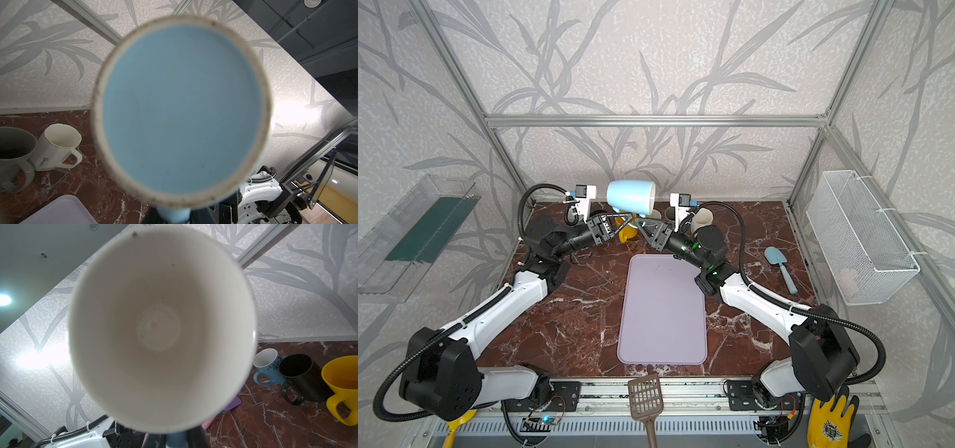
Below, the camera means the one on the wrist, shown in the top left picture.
Aligning the TCP with the white mug at (58, 147) requires a shift to the left.
Projected onto the approach axis, the distance from the fingertips to the white mug at (58, 147) comes to 190 mm.
